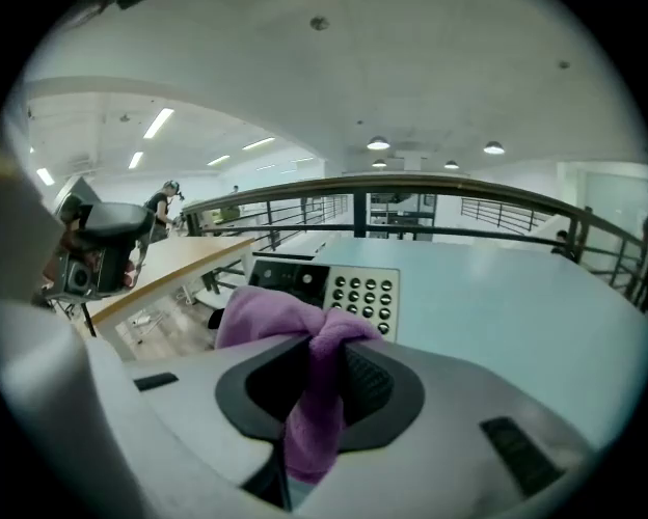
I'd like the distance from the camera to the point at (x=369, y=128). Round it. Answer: about 3.2 metres
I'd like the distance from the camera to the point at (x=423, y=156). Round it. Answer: about 4.0 metres
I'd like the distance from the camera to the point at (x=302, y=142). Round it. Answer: about 2.5 metres
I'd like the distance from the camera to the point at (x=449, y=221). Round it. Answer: about 5.1 metres
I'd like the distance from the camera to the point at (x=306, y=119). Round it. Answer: about 2.3 metres
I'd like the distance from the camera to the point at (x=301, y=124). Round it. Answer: about 2.3 metres
